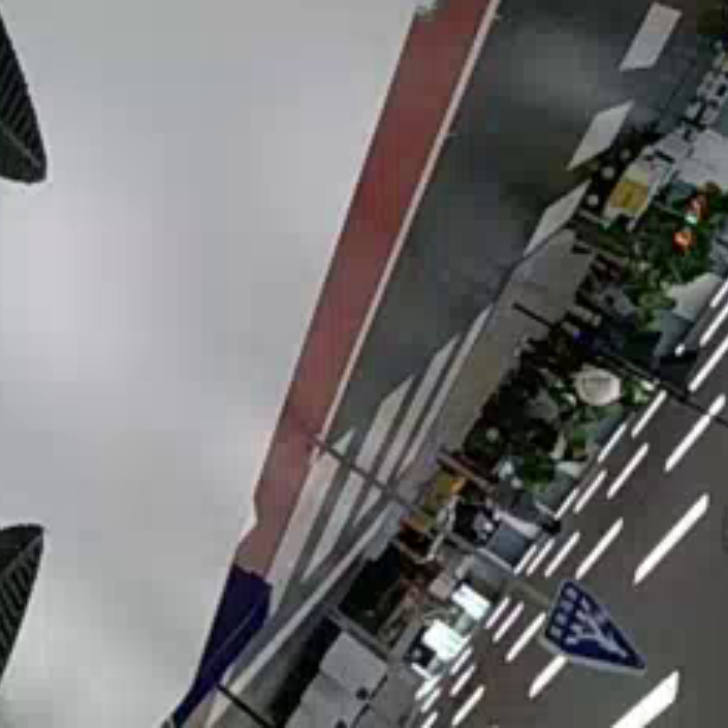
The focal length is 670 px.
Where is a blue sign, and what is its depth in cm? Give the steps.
Position in the image: (583, 636)
Opposite edges: (551, 611), (643, 657)
Span in pixels = sqrt((643 - 551)^2 + (657 - 611)^2) = 103 px
True span ≈ 46.4 cm
Distance = focal length * true span / span in pixels = 670 * 46.4 / 103 = 301.8 cm
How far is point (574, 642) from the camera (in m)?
3.13
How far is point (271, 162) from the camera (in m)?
0.40
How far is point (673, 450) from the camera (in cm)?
829.8
